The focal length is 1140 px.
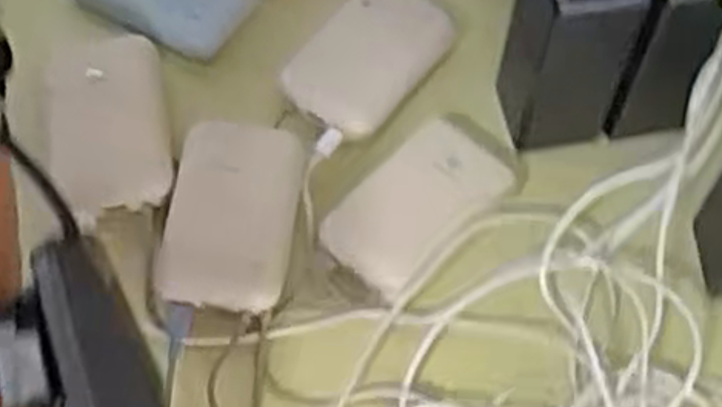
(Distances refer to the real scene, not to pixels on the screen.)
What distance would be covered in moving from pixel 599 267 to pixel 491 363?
7.4 cm

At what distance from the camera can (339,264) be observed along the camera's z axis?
23.02 inches

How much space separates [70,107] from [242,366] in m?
0.184

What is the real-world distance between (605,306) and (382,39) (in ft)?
0.657

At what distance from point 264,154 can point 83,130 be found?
105 millimetres

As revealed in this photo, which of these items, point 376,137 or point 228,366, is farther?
point 376,137

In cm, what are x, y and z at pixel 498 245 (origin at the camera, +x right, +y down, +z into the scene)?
(7.1, 2.2, 58.5)

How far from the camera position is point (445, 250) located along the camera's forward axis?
0.585 m

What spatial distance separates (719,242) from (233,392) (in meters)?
0.271

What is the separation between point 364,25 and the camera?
0.657 m

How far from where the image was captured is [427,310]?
57.8 cm

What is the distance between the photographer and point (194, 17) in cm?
64.7

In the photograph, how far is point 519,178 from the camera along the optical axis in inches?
24.27

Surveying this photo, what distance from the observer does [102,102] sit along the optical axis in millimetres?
637

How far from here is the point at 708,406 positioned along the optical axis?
566 millimetres

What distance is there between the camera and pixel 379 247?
1.923 feet

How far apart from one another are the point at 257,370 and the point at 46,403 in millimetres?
186

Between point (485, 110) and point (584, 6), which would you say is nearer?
point (584, 6)

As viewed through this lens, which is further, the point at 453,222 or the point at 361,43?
the point at 361,43

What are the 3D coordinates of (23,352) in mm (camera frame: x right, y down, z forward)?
(-109, 48, 371)

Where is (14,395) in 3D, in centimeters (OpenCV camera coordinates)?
(-11.3, 6.3, 37.5)
